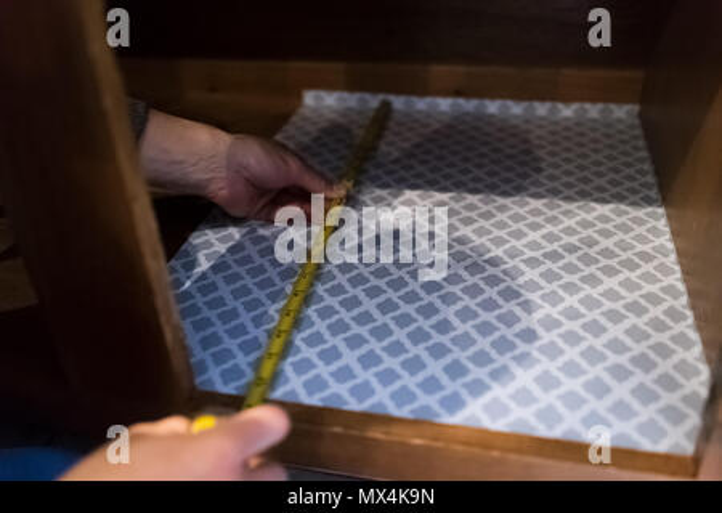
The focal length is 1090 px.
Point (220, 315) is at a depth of 104.6 centimeters.
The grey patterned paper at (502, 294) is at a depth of 105.8 centimeters.
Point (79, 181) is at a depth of 82.1 centimeters.
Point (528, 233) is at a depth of 114.9 centimeters.
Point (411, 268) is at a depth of 109.8 centimeters.
